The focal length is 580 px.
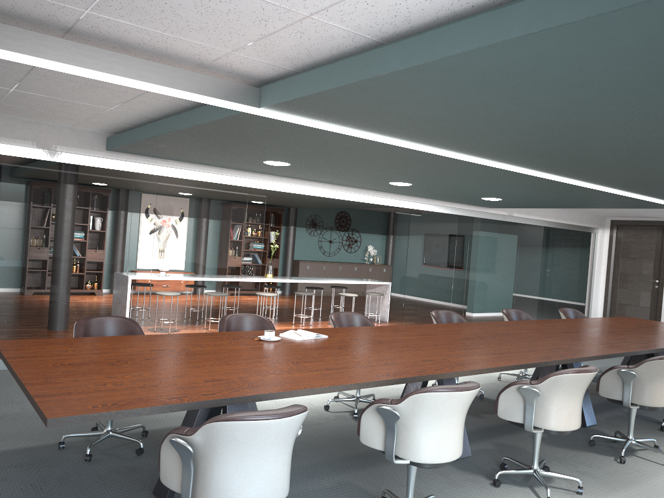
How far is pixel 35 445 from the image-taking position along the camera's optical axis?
3443 millimetres

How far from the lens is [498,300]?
9.24 meters

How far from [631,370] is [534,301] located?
610 cm

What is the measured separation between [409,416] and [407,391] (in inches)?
53.5

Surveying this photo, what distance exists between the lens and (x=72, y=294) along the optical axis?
538 cm

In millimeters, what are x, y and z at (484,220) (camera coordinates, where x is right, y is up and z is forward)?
(2369, 448, 8922)

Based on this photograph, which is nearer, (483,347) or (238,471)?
(238,471)

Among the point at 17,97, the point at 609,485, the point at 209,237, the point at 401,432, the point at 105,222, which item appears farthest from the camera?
the point at 209,237

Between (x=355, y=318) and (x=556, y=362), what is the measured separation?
1.74 m

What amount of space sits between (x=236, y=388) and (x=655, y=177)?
370cm

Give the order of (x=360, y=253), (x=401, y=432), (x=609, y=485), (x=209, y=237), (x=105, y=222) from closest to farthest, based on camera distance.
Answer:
(x=401, y=432), (x=609, y=485), (x=105, y=222), (x=209, y=237), (x=360, y=253)

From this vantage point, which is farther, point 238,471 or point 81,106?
point 81,106

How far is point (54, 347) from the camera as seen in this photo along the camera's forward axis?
292 cm

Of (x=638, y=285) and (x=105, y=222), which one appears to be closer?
(x=105, y=222)

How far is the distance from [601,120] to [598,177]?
2091 millimetres

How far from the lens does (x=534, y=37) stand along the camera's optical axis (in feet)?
5.83

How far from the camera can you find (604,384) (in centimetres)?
405

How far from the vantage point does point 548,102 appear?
2511mm

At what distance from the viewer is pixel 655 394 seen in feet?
12.7

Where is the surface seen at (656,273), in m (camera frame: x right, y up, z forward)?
(5.76, -0.44, 10.21)

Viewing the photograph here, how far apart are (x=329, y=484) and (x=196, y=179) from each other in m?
3.76

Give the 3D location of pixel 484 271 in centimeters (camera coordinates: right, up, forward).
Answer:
(239, -35, 899)

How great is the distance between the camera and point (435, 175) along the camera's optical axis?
5.34 m
